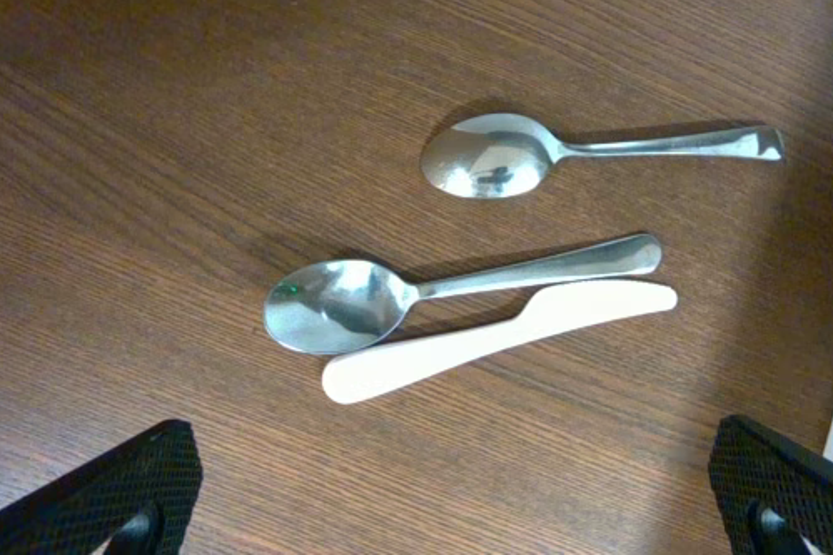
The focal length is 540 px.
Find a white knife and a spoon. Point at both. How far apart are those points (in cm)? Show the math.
White knife: at (566, 306), depth ≈ 26.4 cm
Spoon: at (488, 159), depth ≈ 26.5 cm
Offset in the image plane ≈ 8.1 cm
Depth offset = 26.5 - 26.4 = 0.1 cm
Total distance = sqrt(offset in the image plane^2 + depth offset^2) = sqrt(8.1^2 + 0.1^2) = 8.1 cm
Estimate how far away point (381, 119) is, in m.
0.272
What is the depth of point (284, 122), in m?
0.267
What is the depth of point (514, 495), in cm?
25.5
